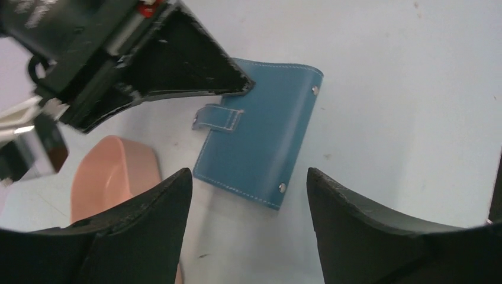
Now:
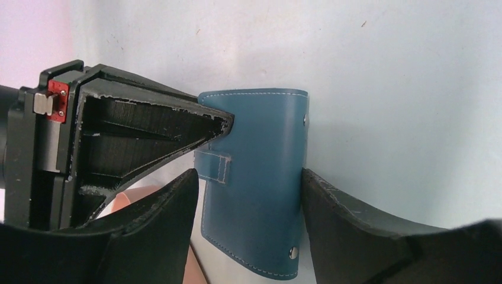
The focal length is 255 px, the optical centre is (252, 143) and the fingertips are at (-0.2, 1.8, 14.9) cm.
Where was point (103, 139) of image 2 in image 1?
[165, 48]
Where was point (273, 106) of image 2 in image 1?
[293, 78]
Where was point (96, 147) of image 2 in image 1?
[157, 52]
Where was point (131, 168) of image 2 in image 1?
[162, 87]
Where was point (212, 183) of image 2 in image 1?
[216, 133]
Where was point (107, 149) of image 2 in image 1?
[160, 59]
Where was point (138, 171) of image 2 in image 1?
[167, 91]
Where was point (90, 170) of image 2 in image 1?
[139, 69]
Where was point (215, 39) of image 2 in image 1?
[257, 28]
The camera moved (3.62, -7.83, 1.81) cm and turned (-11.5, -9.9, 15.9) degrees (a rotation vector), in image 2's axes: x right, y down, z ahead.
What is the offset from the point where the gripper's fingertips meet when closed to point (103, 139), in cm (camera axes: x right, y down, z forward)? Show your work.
In image 1: (165, 48)
Lens distortion: small
Without the rotation = (165, 48) rotated by (11.5, 9.9, -15.9) degrees = (176, 16)
Parallax in y = 16 - 139 = -123 px
Pixels from centre = 16 - 143 = -127 px
Depth = (focal length × move down - pixels from centre × move ahead) / parallax = (255 × (-7.83) - (-127) × 1.81) / (-123) = (-1996.65 - (-229.87)) / (-123) = -1766.78 / (-123) = 14.4 cm
Right of the camera = (x - centre x) × depth / focal length = (103 - 252) × 14.4 / 255 = -8.4 cm
Down from the camera = (y - centre y) × depth / focal length = (139 - 143) × 14.4 / 255 = -0.2 cm
From the fingertips = (right, down, depth) - fingertips = (-8.4, -0.2, 14.4) - (-0.2, 1.8, 14.9) = (-8.2, -2.0, -0.5) cm
Between the fingers? no
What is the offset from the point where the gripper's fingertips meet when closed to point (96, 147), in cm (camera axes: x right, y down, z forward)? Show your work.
In image 1: (157, 52)
Lens distortion: small
Without the rotation = (157, 52) rotated by (11.5, 9.9, -15.9) degrees = (170, 23)
Parallax in y = 23 - 147 = -124 px
Pixels from centre = 23 - 143 = -120 px
Depth = (focal length × move down - pixels from centre × move ahead) / parallax = (255 × (-7.83) - (-120) × 1.81) / (-124) = (-1996.65 - (-217.2)) / (-124) = -1779.45 / (-124) = 14.4 cm
Right of the camera = (x - centre x) × depth / focal length = (96 - 252) × 14.4 / 255 = -8.8 cm
Down from the camera = (y - centre y) × depth / focal length = (147 - 143) × 14.4 / 255 = 0.2 cm
From the fingertips = (right, down, depth) - fingertips = (-8.8, 0.2, 14.4) - (-0.2, 1.8, 14.9) = (-8.6, -1.6, -0.5) cm
Between the fingers? no
